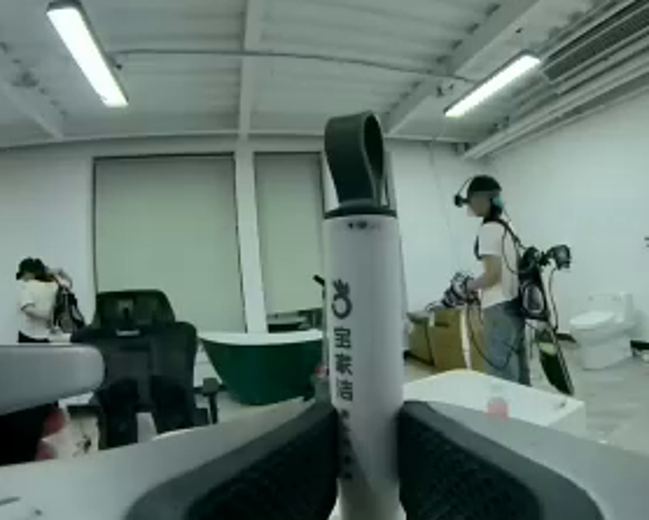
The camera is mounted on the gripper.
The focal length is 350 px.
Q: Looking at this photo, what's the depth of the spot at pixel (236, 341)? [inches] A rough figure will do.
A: 114 in
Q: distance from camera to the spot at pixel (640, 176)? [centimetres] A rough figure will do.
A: 224 cm
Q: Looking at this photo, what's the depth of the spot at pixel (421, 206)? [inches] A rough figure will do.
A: 157 in
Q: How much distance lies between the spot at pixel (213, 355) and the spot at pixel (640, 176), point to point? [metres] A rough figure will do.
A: 3.98 m
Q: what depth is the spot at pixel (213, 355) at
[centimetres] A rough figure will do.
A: 290 cm
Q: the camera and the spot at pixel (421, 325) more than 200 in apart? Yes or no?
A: no
